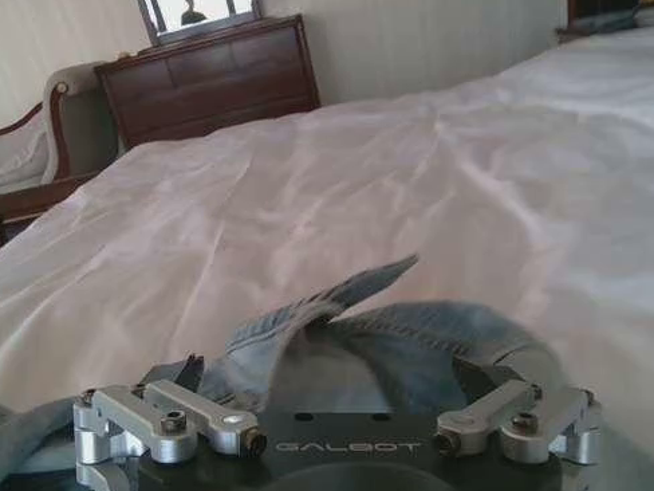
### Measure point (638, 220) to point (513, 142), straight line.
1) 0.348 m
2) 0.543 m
1)

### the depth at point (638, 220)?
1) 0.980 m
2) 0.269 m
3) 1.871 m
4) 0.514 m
4)

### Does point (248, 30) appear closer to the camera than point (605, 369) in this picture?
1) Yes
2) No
2)

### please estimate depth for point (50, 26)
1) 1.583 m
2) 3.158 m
2)

